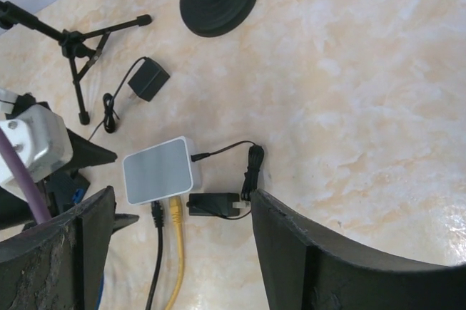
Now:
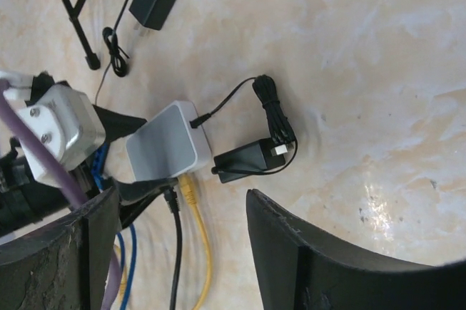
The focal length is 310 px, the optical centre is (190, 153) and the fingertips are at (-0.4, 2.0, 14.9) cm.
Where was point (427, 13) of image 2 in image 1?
[332, 116]
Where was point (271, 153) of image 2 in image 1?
[232, 205]
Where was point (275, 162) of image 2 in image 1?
[233, 212]
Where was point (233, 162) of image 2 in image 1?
[203, 204]
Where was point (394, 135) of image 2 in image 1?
[316, 190]
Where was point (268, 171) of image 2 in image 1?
[229, 217]
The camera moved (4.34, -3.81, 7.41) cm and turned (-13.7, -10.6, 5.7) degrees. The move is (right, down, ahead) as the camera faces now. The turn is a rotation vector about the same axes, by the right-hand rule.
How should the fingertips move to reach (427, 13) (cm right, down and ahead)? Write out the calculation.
In image 1: (332, 116)
Lens distortion: too large to triangulate
Depth by eye: about 19.4 cm
Right of the camera: about 15.1 cm
Down from the camera: about -9.0 cm
From the fingertips = (right, down, depth) - fingertips = (15.1, -9.0, 19.4) - (-0.4, 2.0, 14.9) = (15.5, -11.0, 4.5) cm
Between the fingers? no
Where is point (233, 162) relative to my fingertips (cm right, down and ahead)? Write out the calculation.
In image 1: (203, 204)
Lens distortion: small
Without the rotation = (203, 204) rotated by (13.7, 10.6, -5.7) degrees = (263, 125)
Disparity in y = 125 - 162 = -37 px
Pixels from centre = 125 - 153 = -28 px
Depth = (focal length * move down - pixels from centre * move ahead) / disparity = (310 * (-3.81) - (-28) * 7.41) / (-37) = (-1181.1 - (-207.48)) / (-37) = -973.62 / (-37) = 26.3 cm
Right of the camera = (x - centre x) * depth / focal length = (233 - 190) * 26.3 / 310 = 3.6 cm
Down from the camera = (y - centre y) * depth / focal length = (162 - 153) * 26.3 / 310 = 0.8 cm
From the fingertips = (right, down, depth) - fingertips = (3.6, 0.8, 26.3) - (-0.4, 2.0, 14.9) = (4.0, -1.2, 11.4) cm
Between the fingers? no
